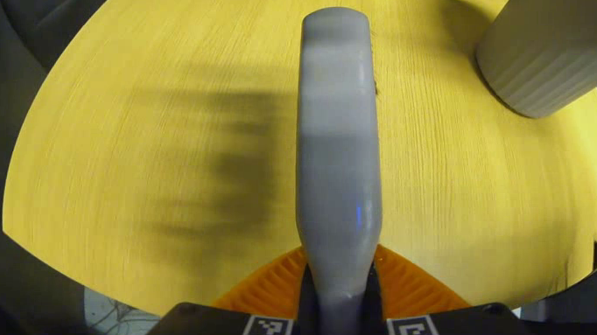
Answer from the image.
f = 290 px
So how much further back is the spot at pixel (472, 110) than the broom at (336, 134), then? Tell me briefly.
21.1 centimetres behind.
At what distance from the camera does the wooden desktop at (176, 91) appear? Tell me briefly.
Maybe 29.5 centimetres.
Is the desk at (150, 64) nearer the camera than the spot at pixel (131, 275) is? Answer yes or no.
No
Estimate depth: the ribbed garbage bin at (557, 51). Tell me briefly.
19.2 centimetres.
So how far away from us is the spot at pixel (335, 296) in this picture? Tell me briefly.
Estimated at 10.0 centimetres.
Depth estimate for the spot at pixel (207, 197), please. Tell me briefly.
Around 26.4 centimetres.
